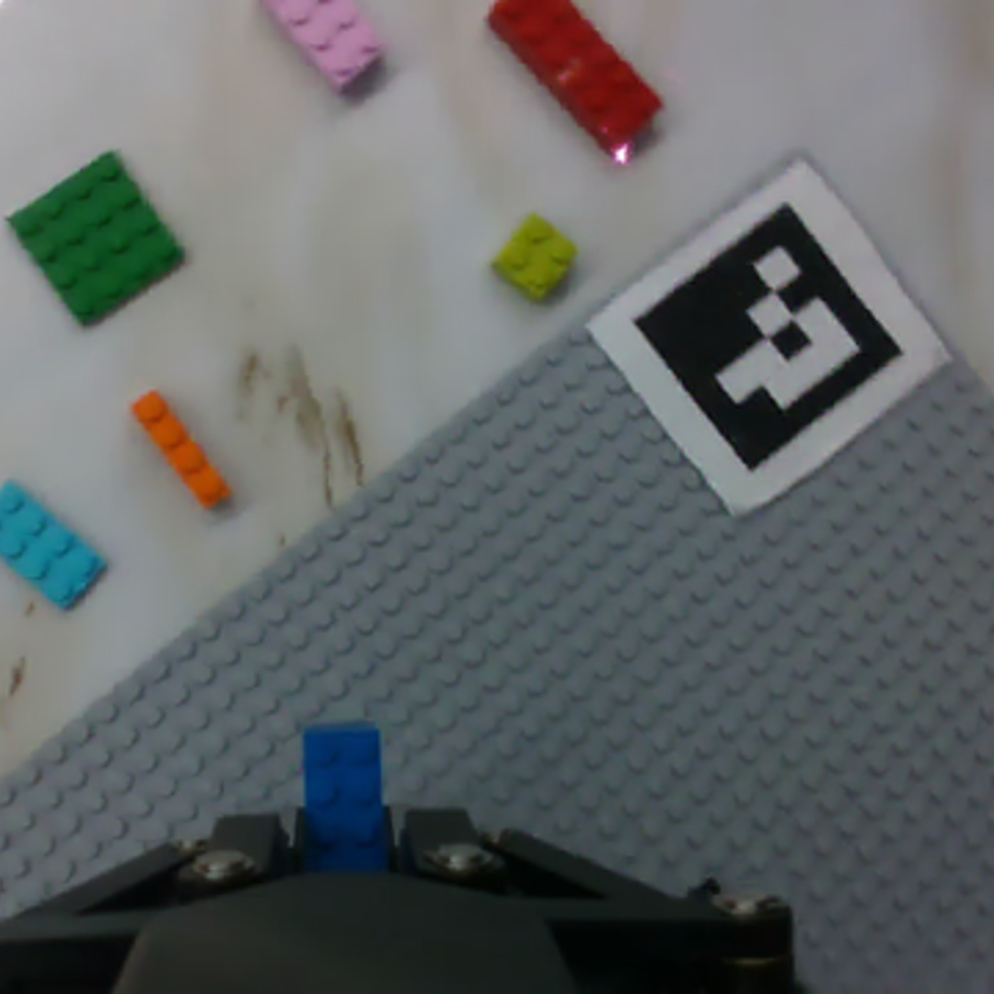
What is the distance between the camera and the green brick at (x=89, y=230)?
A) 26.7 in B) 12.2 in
B) 12.2 in
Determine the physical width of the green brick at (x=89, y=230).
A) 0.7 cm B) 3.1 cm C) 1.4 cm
B) 3.1 cm
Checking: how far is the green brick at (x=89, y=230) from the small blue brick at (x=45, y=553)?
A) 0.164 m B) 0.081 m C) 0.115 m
B) 0.081 m
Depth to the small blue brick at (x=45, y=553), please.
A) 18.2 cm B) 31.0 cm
B) 31.0 cm
